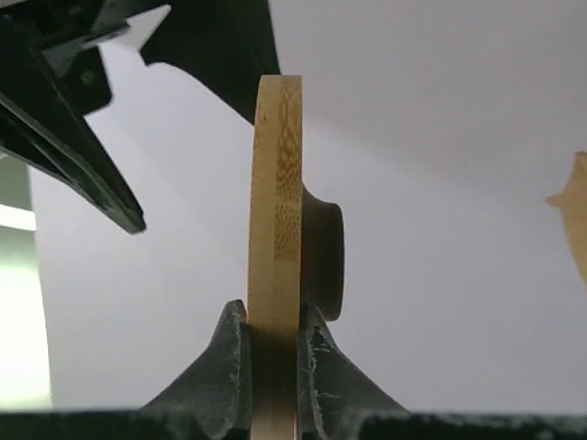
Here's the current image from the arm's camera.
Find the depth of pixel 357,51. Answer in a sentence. Pixel 357,51 appears at a camera distance of 29.7 inches.
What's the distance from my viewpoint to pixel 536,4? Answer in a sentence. Looking through the camera, pixel 536,4 is about 27.0 inches away.
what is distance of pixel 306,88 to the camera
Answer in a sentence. From the lens, pixel 306,88 is about 30.4 inches away.
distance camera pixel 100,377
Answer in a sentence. In camera coordinates, pixel 100,377 has a depth of 28.0 inches.
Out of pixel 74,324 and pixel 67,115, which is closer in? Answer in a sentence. Of pixel 67,115 and pixel 74,324, the one nearer the lens is pixel 67,115.
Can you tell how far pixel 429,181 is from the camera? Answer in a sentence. Looking through the camera, pixel 429,181 is about 27.3 inches away.
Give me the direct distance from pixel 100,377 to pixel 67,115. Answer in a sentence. Taking depth into account, pixel 100,377 and pixel 67,115 are 24.7 inches apart.
